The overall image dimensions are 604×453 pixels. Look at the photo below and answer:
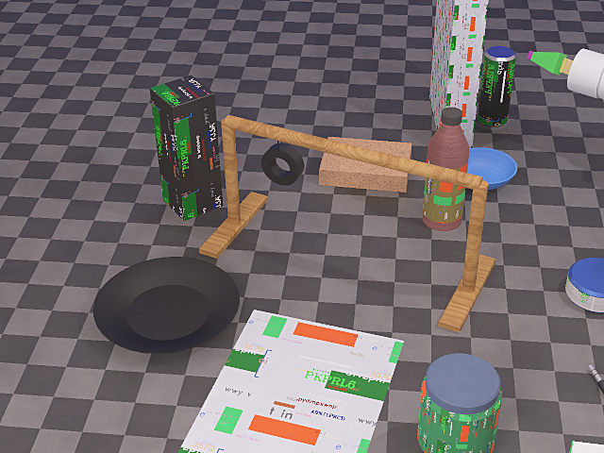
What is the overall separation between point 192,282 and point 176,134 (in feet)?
0.709

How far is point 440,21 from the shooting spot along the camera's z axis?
1633 millimetres

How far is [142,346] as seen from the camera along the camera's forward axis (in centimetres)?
125.2

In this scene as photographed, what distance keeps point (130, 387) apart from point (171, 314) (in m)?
0.135

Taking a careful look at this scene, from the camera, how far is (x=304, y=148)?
1.653 metres

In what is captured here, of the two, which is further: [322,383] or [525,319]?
[525,319]

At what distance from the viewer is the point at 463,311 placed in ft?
4.271

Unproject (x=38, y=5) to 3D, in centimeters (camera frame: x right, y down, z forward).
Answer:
(-58.0, -48.6, 213.3)

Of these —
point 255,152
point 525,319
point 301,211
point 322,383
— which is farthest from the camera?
point 255,152

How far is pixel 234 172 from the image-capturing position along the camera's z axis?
1410mm

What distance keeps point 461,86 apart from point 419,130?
0.513 feet

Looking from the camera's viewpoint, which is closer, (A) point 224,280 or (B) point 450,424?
(B) point 450,424

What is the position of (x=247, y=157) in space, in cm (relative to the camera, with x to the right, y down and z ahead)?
(-9.1, -11.7, 163.4)

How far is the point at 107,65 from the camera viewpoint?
1.903 meters

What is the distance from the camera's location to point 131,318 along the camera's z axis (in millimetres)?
1312

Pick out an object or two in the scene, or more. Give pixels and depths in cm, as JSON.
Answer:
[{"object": "plate", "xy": [166, 305], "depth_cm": 133.2}, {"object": "can", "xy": [496, 86], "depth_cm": 164.8}]

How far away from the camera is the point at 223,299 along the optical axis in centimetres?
132.7

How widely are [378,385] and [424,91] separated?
2.482 feet
